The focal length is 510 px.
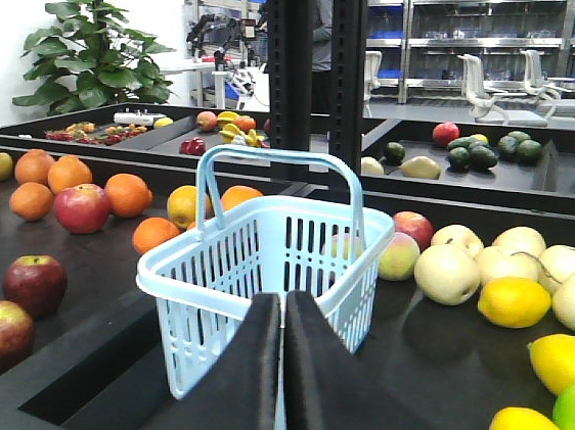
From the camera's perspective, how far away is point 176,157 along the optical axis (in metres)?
1.27

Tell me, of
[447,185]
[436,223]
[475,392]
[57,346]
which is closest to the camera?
[57,346]

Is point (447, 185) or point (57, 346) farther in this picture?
point (447, 185)

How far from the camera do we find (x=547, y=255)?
0.73 metres

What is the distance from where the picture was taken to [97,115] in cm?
202.7

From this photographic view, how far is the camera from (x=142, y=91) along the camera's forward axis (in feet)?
9.78

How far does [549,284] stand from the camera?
0.70 metres

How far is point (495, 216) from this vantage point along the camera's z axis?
889 mm

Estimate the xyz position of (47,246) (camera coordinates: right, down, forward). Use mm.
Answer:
(-431, 57, 911)

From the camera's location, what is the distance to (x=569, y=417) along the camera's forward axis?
43.4 centimetres

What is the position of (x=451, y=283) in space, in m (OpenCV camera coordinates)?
(0.219, 0.092, 0.686)

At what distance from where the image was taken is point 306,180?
111.4cm

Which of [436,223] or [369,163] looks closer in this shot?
[436,223]

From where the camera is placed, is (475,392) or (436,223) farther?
(436,223)

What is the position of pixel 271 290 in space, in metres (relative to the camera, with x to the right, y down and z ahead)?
(-0.023, 0.106, 0.708)

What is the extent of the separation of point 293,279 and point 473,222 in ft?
1.28

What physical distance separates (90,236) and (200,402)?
951mm

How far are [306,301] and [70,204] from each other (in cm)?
90.9

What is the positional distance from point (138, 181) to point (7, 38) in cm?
244.9

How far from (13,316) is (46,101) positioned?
275.7cm

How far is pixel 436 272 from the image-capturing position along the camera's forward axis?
69.7cm

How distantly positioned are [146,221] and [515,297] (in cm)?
55.8

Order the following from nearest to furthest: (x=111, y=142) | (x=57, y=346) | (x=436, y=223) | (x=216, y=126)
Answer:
(x=57, y=346) < (x=436, y=223) < (x=111, y=142) < (x=216, y=126)
